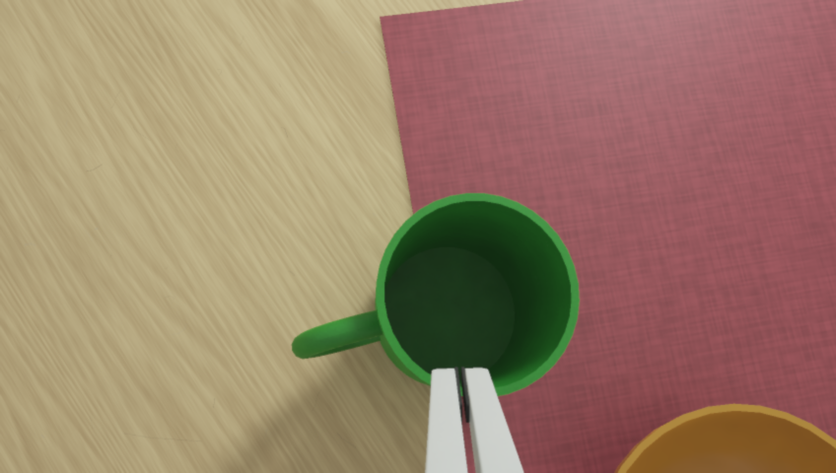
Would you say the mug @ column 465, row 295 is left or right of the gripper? right
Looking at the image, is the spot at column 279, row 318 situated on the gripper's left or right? left
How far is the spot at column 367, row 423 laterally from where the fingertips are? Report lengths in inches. 1.3 inches to the left
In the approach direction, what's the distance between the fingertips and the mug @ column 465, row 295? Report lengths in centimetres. 15.8 centimetres
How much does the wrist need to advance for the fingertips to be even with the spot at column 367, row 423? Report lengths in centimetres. 12.6 centimetres
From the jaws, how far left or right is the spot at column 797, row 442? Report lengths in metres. 0.167 metres to the right
